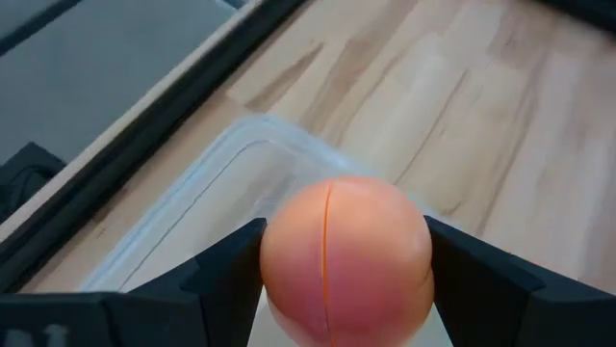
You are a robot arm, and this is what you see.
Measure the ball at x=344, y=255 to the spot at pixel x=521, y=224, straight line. About 229mm apart.
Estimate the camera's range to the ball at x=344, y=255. The depth is 73mm.
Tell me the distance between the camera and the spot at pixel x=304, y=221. It's roughly 78mm from the lens.
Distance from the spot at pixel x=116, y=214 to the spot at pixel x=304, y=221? It's about 199mm.
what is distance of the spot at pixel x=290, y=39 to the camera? Its depth is about 299mm.
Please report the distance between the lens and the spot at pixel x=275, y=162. Looks like 246mm.
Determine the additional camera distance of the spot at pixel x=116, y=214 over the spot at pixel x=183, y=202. 48mm, approximately.
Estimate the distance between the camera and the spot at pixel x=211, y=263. Looks like 72mm.
